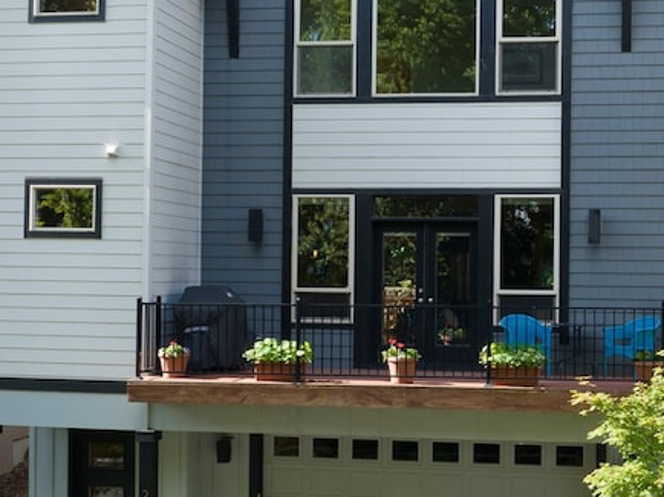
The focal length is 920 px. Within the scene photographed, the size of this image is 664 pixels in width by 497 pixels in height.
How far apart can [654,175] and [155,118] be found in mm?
5595

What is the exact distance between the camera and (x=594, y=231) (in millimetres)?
10225

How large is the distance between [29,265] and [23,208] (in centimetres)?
65

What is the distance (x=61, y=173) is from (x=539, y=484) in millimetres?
6515

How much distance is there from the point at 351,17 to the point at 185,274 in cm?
367

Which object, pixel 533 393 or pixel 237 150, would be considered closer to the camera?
pixel 533 393

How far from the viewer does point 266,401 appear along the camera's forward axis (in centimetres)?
971

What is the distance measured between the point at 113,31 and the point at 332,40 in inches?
98.5

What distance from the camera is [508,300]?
34.7ft

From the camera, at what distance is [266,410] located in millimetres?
10013

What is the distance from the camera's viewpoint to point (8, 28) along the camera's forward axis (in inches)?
438

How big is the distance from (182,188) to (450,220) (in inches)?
125

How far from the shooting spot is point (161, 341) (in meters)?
10.6

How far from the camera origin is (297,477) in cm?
1140

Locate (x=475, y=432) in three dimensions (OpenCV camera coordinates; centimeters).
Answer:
(148, 190, 939)

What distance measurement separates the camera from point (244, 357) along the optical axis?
10.9 meters

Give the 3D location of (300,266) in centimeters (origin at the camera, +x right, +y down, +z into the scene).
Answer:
(-35, 23, 1135)

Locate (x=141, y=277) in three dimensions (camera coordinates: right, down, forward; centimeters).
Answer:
(-204, 33, 1043)

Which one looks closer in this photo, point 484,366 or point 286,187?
point 484,366

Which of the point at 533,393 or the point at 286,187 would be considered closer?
the point at 533,393

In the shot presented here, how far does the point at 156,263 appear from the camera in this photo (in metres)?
10.6
